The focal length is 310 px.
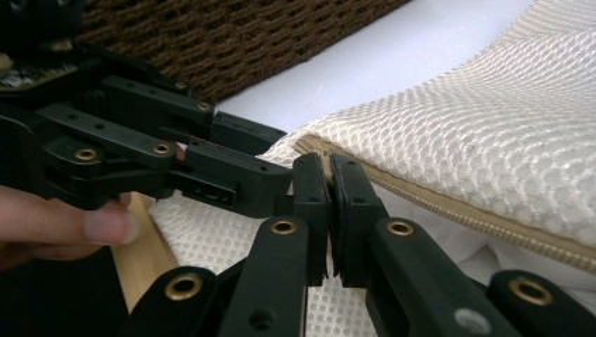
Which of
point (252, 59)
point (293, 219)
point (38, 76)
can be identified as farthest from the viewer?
point (252, 59)

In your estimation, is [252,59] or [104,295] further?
[252,59]

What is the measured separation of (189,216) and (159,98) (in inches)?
2.60

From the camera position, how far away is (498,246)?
13.0 cm

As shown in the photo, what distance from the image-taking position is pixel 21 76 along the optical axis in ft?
0.41

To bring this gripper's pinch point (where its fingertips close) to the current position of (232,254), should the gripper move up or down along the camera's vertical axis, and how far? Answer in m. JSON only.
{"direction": "down", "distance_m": 0.038}

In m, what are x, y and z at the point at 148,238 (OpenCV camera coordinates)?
(-0.101, 0.047, 0.205)

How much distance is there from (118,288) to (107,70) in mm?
131

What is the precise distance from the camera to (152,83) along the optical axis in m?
0.17

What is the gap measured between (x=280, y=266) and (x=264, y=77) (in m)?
0.25

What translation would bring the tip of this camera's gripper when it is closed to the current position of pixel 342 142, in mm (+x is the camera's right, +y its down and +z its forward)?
(12, -18, 27)

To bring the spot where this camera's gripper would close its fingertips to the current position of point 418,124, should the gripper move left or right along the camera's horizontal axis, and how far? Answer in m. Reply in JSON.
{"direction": "right", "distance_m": 0.043}

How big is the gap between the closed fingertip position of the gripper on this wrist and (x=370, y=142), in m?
0.03

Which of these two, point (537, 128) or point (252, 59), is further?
point (252, 59)

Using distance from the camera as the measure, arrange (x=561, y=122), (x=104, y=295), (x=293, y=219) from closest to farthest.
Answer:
(x=293, y=219) → (x=561, y=122) → (x=104, y=295)

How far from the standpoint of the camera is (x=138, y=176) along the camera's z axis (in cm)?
12.0

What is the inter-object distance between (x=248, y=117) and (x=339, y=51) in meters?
0.12

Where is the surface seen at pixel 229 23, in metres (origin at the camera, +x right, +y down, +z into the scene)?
(-0.054, -0.116, 0.242)

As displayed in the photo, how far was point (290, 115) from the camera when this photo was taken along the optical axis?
249 mm

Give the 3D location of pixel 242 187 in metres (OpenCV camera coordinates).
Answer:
(-0.023, 0.008, 0.127)

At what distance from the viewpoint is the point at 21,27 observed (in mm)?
127

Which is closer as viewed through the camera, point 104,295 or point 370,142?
point 370,142

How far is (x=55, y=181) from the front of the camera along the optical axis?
116 mm

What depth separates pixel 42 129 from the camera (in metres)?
0.11

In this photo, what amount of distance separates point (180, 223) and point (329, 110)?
140mm

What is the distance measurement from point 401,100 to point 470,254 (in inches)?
3.38

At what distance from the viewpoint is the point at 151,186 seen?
0.12m
